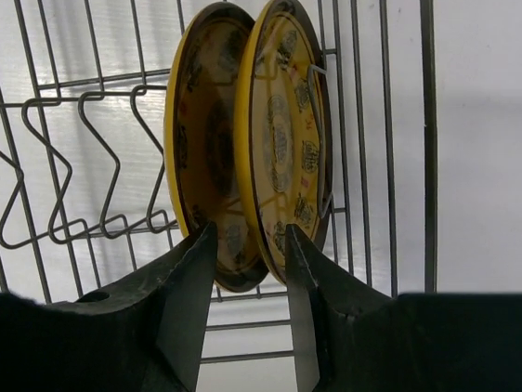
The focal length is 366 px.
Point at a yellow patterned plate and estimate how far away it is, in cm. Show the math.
Pixel: (202, 132)
Opposite edges: (204, 7), (219, 285)
Span in pixels = √((219 - 204)² + (285 - 7)²) = 278 px
True span ≈ 11.6 cm
Depth = focal length · true span / span in pixels = 366 · 11.6 / 278 = 15.3 cm
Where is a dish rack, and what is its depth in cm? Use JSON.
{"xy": [88, 81], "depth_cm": 26.5}
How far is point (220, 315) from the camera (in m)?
0.304
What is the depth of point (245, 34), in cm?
17.5
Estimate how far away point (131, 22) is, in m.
0.258
